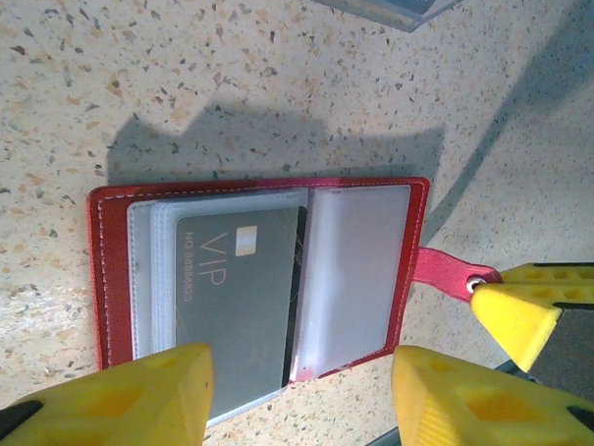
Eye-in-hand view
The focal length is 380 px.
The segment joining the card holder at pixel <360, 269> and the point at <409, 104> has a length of 8.5 cm.
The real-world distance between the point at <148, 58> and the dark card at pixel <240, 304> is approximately 8.9 cm.
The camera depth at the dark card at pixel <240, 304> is 14.6 cm.
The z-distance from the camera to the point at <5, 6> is 9.3 cm.
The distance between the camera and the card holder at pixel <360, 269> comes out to 18.7 cm.
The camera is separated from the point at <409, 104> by 18.8 cm.
